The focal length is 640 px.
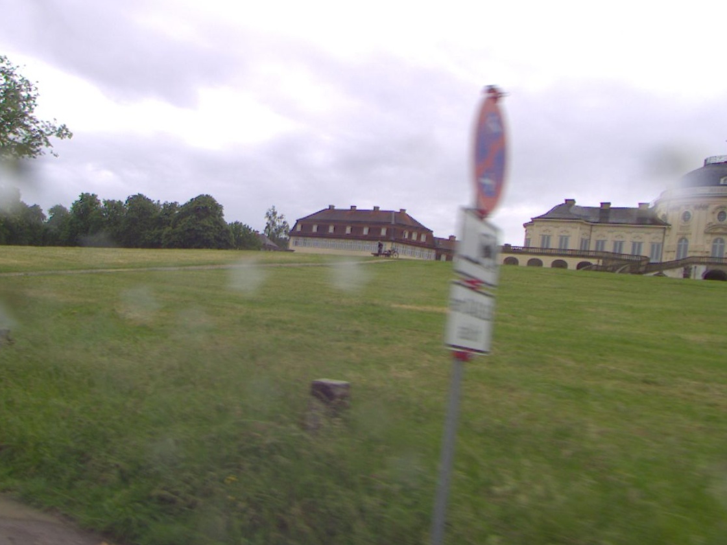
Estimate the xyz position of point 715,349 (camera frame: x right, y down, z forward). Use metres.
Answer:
(6.48, 1.42, 12.78)

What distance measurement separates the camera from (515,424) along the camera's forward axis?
5.95 meters

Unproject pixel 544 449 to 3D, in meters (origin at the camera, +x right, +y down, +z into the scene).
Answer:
(1.45, 1.40, 5.35)

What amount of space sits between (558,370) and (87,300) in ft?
32.5

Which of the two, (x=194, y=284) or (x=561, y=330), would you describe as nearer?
(x=561, y=330)

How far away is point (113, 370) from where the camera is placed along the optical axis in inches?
274

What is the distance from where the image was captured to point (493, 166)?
3.51m

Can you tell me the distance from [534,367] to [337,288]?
42.9 ft

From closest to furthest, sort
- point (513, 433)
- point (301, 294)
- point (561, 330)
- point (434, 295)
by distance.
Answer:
point (513, 433) → point (561, 330) → point (301, 294) → point (434, 295)

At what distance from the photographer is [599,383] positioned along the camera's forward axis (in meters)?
8.80

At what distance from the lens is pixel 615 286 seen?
105ft

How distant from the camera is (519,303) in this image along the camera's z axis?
821 inches

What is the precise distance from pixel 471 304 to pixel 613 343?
9.82 m

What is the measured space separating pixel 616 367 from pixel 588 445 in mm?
5071

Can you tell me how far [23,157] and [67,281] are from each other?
4.80m

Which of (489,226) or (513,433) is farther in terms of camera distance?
(513,433)

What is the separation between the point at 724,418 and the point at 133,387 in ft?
20.5

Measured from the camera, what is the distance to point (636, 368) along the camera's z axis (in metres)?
9.85

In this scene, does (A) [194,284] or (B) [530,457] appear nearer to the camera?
(B) [530,457]

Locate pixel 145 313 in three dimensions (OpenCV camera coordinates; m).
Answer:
(-4.42, 0.79, 12.55)

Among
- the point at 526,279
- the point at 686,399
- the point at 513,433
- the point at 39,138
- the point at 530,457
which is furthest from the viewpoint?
the point at 526,279

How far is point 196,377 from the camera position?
658 centimetres

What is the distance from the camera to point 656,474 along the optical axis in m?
4.68
